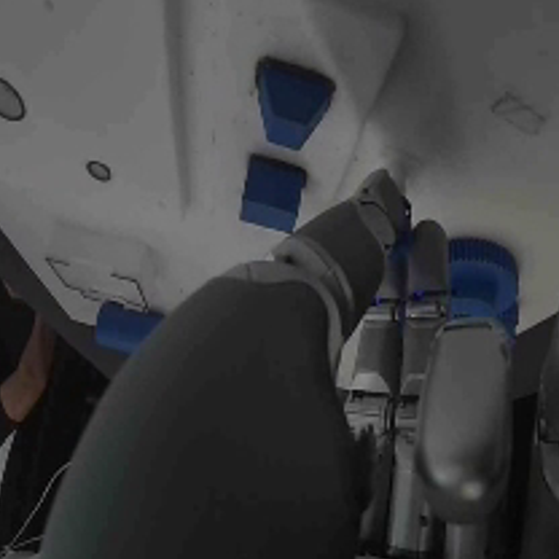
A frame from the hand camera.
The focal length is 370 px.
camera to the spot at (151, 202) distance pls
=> The distance from the camera to the spot at (151, 202) comes out to 17.1 centimetres.
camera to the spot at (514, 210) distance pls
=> The distance from the camera to the spot at (514, 210) comes out to 13.3 centimetres.
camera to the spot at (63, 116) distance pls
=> The distance from the camera to the spot at (63, 116) comes out to 13.2 centimetres.
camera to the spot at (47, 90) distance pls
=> The distance from the camera to the spot at (47, 90) comes out to 12.1 centimetres.
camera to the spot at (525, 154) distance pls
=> The distance from the camera to the spot at (525, 154) comes out to 11.2 centimetres.
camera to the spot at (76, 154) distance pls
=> The distance from the camera to the spot at (76, 154) comes out to 14.9 centimetres.
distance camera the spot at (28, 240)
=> The spot at (28, 240) lies at roughly 24.9 centimetres from the camera.
